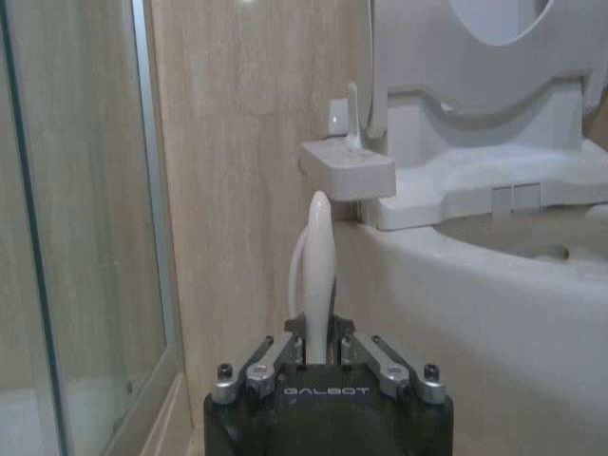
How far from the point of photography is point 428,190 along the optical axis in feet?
1.391

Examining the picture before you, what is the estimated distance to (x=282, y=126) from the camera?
78.2 cm

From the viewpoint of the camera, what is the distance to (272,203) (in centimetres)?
79.0

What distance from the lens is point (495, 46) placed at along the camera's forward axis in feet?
1.427

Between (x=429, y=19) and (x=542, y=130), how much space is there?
0.221m

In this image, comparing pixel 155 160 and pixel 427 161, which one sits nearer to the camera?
pixel 427 161

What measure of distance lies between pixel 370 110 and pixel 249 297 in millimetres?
504

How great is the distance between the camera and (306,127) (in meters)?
0.786

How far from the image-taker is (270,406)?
11.0cm

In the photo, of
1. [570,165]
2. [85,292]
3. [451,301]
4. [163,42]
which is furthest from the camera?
[163,42]

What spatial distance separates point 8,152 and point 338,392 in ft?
1.633

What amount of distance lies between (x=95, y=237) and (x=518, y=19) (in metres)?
0.855

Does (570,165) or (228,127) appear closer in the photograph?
(570,165)

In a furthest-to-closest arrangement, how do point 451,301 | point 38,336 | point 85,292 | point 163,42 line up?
1. point 163,42
2. point 85,292
3. point 38,336
4. point 451,301

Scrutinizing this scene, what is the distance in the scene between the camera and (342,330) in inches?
7.72

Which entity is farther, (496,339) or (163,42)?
(163,42)

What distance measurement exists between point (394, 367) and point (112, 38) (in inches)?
33.26

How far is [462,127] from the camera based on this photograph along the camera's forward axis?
1.556 ft

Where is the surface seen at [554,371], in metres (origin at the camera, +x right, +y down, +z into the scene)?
(0.172, 0.075, 0.214)

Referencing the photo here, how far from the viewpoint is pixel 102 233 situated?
0.677m

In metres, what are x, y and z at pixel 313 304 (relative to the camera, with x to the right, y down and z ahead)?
(0.003, 0.038, 0.207)

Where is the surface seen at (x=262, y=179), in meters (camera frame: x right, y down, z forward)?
(-0.114, -0.096, 0.779)

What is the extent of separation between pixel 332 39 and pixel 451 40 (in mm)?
407
